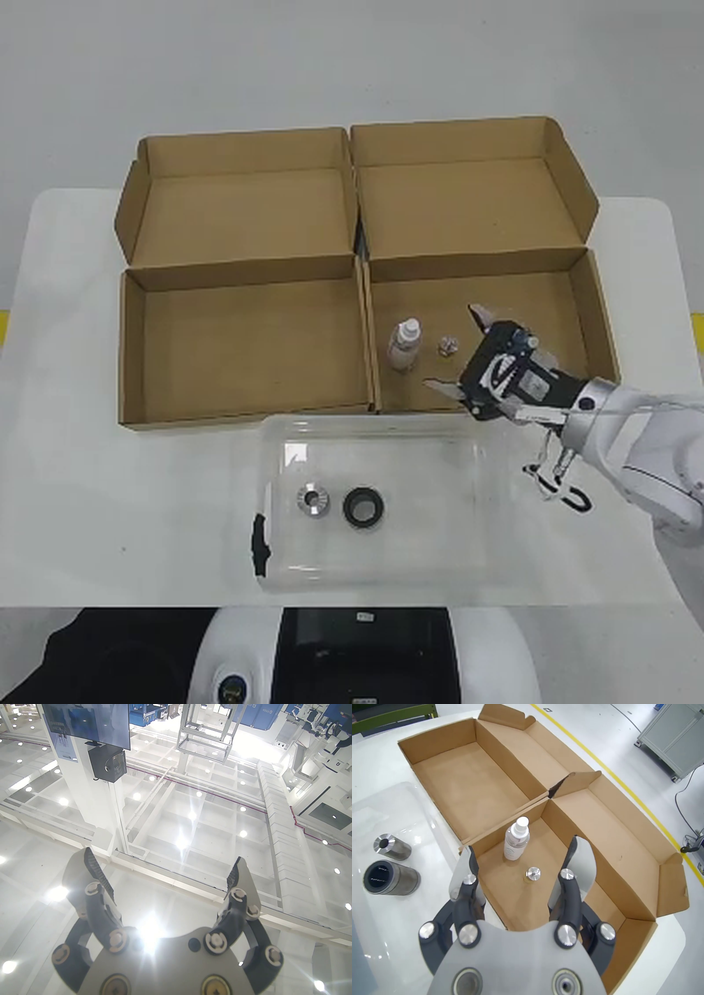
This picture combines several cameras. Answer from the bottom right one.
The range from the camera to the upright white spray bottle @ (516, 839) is 190 millimeters.
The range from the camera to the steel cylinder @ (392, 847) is 219 millimeters.
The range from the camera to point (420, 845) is 275 millimeters.
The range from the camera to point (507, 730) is 394 millimeters.
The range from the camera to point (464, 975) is 45 millimeters.
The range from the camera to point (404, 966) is 198 millimeters.
